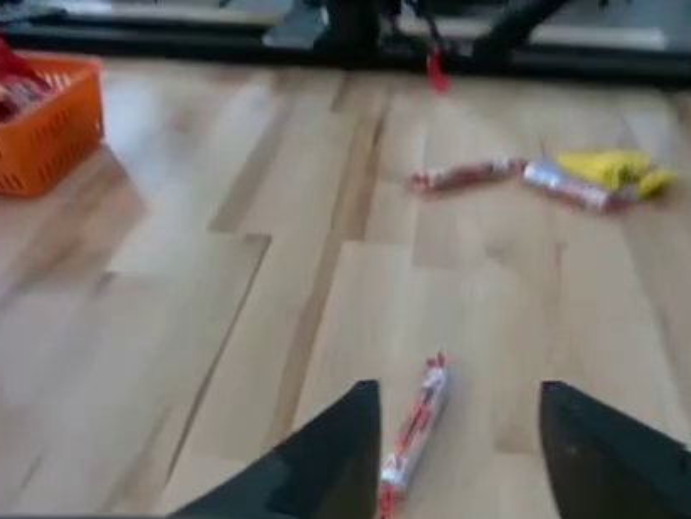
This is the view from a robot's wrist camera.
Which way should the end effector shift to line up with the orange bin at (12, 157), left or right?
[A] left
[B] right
A
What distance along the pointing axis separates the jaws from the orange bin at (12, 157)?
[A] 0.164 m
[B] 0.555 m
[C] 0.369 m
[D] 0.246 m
D
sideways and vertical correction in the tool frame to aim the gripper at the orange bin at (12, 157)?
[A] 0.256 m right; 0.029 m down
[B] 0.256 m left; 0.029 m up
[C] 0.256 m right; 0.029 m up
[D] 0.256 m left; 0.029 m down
B
